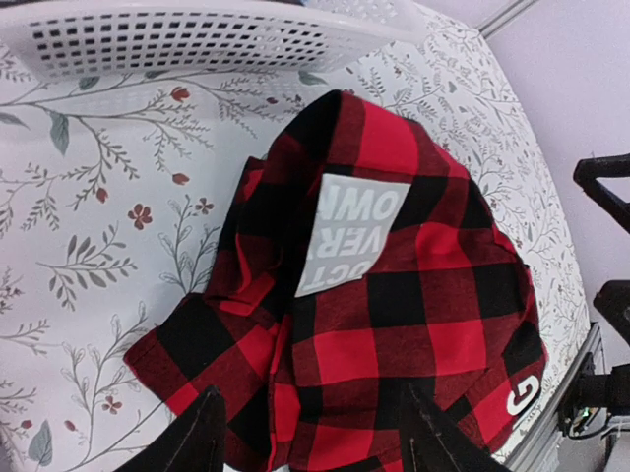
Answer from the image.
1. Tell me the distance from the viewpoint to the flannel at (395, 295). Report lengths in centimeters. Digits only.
21.1
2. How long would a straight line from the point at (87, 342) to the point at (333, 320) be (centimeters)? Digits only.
15.6
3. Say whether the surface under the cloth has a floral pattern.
Yes, it does
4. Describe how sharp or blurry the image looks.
The image is a little soft and grainy, but the main objects are clear enough to make out.
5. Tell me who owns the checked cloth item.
Can't tell from the photo
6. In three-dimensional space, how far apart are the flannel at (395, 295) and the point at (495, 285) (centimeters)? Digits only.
7.2
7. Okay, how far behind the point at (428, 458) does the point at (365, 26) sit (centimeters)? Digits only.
13.3
